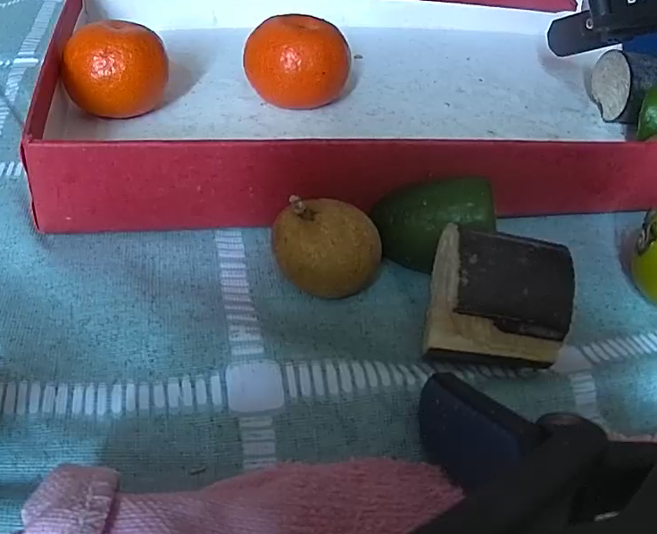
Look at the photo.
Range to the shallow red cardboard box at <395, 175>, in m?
Around 0.204 m.
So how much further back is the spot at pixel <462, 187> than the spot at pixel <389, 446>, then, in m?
Around 0.041 m.
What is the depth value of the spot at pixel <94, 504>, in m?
Around 0.111 m.
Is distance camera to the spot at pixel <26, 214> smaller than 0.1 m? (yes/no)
No.
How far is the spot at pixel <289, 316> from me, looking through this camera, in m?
Around 0.182 m.
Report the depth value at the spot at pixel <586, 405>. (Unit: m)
Around 0.169 m.
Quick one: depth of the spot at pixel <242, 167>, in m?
Around 0.191 m.
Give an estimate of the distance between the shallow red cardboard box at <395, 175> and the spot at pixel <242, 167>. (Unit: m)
Around 0.047 m.
